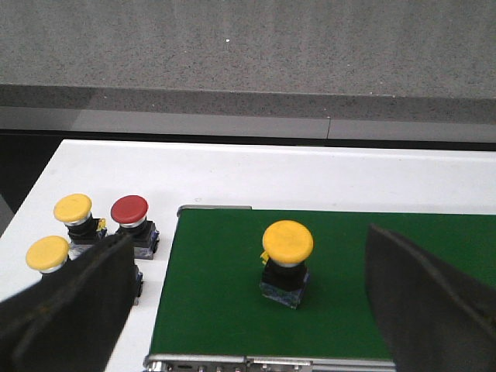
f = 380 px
From the look of it, the yellow button located at (287, 240) is 12 in from the camera.
In camera coordinates, the green conveyor belt located at (214, 311) has a depth of 13 in.
